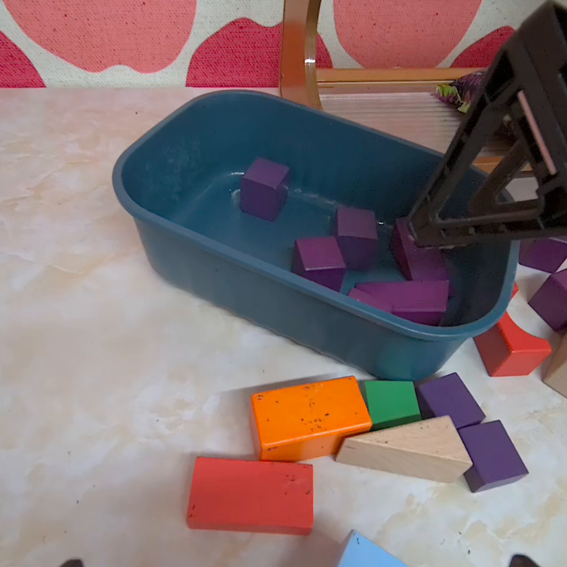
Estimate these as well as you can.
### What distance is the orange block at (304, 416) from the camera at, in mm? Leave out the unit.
208

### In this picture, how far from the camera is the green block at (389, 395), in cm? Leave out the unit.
23.7

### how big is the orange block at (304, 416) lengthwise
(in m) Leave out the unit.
0.059

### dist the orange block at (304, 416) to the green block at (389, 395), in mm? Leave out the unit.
58

